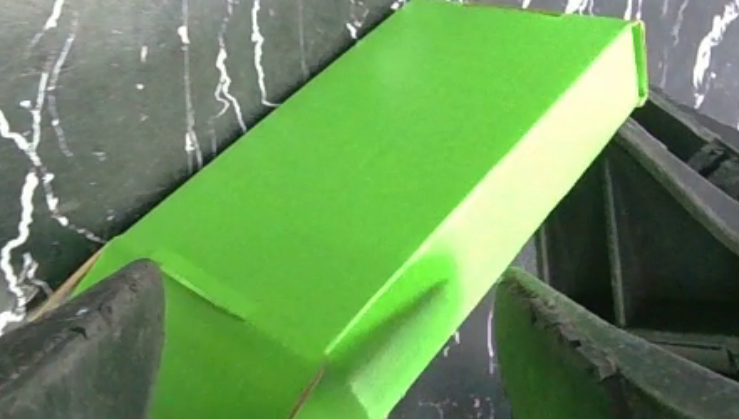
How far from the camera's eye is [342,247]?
158 millimetres

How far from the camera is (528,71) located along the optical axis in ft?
0.615

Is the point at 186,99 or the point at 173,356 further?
the point at 186,99

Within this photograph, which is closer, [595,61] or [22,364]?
[22,364]

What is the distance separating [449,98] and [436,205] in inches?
1.58

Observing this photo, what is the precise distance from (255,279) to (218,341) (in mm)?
15

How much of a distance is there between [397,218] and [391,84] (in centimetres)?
5.5

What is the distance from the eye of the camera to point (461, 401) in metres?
0.337

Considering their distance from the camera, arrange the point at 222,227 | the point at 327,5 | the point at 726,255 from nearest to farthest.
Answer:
1. the point at 222,227
2. the point at 726,255
3. the point at 327,5

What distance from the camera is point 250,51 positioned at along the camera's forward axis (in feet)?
0.668

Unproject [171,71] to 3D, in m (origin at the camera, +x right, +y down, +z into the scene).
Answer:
(-0.052, -0.036, 0.188)

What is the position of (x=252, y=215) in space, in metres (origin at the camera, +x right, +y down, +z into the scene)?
(-0.028, 0.001, 0.174)

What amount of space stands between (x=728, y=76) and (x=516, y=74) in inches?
13.32

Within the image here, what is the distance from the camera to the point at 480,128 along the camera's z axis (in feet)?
0.576

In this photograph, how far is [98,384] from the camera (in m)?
0.108

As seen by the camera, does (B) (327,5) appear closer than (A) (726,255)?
No

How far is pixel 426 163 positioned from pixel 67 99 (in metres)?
0.087

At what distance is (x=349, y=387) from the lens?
0.472 feet

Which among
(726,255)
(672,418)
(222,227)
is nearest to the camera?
(672,418)

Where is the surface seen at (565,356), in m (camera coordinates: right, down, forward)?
(0.027, 0.021, 0.104)

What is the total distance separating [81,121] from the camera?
17.4 cm

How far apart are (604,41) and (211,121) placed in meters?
0.107

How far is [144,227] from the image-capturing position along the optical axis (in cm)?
18.2
